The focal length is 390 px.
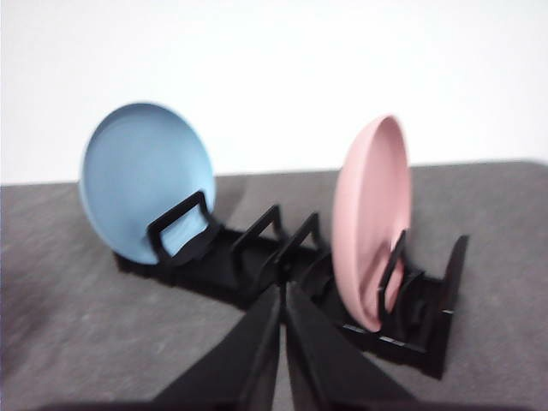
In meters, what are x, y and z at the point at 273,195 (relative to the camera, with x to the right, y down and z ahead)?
(-0.014, -0.015, 0.671)

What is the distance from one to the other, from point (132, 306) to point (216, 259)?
11.4 centimetres

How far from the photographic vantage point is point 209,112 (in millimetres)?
718

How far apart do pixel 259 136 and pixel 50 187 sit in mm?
427

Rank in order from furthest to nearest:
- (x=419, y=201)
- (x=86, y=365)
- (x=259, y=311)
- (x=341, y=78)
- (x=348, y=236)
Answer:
(x=341, y=78) > (x=419, y=201) > (x=86, y=365) > (x=348, y=236) > (x=259, y=311)

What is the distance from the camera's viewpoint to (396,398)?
6.8 centimetres

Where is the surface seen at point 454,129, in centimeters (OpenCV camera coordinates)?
(31.7, -13.7, 71.4)

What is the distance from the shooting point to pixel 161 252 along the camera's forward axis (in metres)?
0.474

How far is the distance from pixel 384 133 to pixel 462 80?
391 mm

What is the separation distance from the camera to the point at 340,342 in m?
0.087

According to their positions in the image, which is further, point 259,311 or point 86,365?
point 86,365

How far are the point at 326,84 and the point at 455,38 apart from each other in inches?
8.75

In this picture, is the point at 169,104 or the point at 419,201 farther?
the point at 169,104

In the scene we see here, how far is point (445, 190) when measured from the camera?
25.41 inches

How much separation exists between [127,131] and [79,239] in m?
0.218

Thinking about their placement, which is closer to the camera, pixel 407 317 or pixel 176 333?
pixel 407 317

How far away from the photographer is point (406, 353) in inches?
13.87

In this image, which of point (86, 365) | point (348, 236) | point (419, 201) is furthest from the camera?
point (419, 201)

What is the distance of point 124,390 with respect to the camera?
35.5 cm

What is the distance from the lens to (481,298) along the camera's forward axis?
0.427 m

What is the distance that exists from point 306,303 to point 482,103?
0.709m

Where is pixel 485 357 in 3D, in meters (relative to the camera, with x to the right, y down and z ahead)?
(0.189, 0.142, 0.360)

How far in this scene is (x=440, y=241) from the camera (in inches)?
20.58
